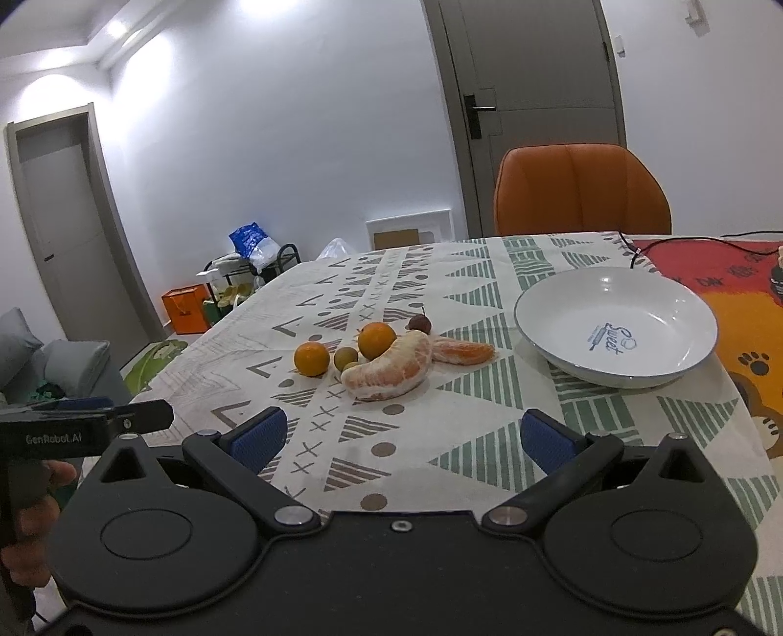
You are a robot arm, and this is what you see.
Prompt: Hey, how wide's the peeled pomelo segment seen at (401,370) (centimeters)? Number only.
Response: 4.0

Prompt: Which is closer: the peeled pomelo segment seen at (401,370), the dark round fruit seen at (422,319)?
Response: peeled pomelo segment

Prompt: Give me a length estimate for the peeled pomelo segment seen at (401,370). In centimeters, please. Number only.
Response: 8.2

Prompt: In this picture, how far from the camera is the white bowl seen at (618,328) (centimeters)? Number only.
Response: 33.2

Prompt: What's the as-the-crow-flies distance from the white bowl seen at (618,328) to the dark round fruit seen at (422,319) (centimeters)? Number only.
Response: 21.4

